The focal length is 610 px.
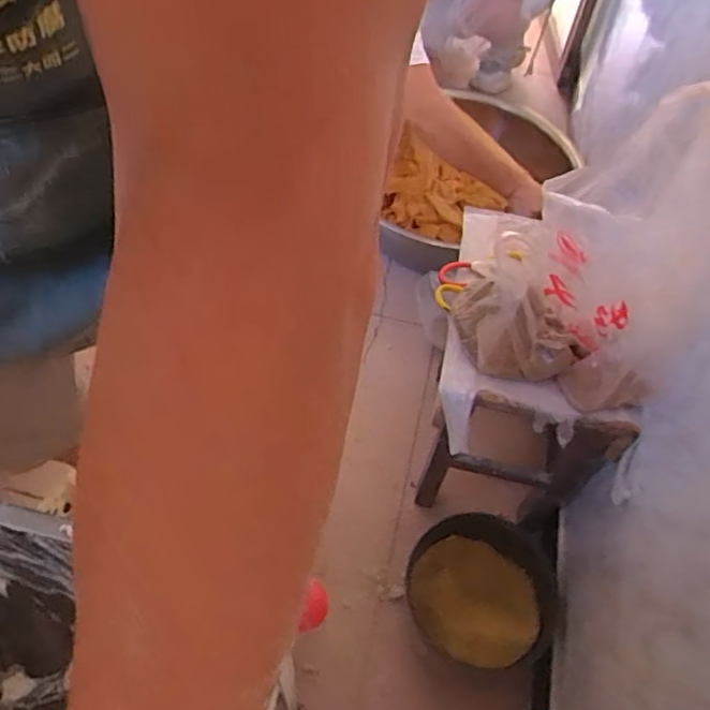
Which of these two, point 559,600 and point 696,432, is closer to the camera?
point 696,432

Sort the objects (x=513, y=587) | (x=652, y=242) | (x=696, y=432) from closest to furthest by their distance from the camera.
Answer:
(x=652, y=242) < (x=696, y=432) < (x=513, y=587)

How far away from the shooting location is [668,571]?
26.83 inches

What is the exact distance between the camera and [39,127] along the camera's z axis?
400 mm

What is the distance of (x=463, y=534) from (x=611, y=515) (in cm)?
27.7

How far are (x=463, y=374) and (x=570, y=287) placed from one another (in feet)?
0.562

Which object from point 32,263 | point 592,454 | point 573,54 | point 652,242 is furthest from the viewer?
point 573,54

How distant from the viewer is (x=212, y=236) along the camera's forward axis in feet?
0.497

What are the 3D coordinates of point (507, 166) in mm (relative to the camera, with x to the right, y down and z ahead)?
(298, -367, 1185)

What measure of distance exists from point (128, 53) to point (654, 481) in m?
0.762

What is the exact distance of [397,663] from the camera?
3.096 feet

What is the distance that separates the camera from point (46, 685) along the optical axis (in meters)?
0.495

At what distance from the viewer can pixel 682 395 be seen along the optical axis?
0.715 meters

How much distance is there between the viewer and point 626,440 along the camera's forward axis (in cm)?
79.9

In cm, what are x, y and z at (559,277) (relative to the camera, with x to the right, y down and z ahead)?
(24.4, -9.3, 72.6)

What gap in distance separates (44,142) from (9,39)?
90mm

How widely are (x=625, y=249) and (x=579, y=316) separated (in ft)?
0.382

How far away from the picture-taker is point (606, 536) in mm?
856

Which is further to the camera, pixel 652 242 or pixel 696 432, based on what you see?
pixel 696 432

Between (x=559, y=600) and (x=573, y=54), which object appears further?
(x=573, y=54)

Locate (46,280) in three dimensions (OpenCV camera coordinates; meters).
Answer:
(-0.277, -0.067, 0.547)

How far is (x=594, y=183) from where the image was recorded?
84.1 cm

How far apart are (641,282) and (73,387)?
0.680 m
